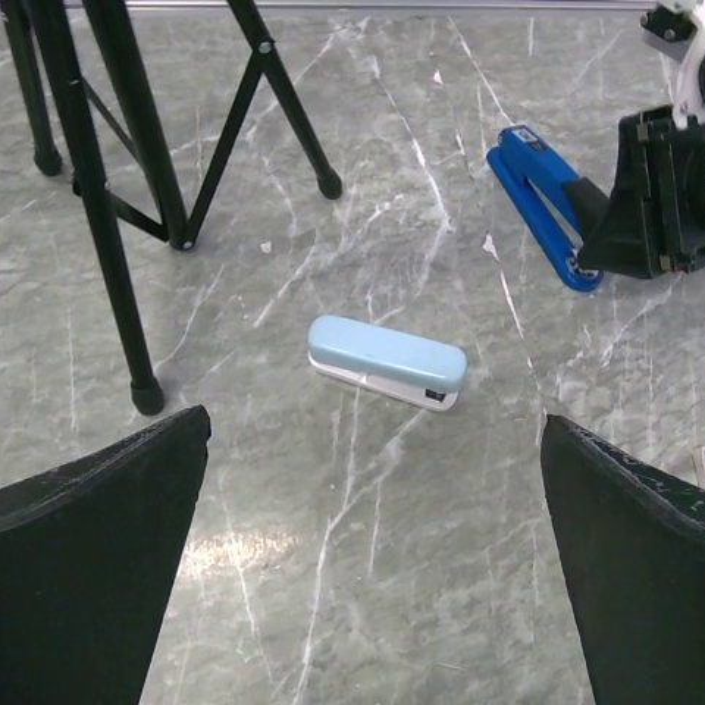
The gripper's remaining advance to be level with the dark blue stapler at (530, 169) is 32 centimetres.
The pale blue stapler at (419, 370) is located 21 centimetres from the end effector's fingertips.
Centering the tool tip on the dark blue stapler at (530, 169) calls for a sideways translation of 11 centimetres right.
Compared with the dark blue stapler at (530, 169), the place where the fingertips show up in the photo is lower.
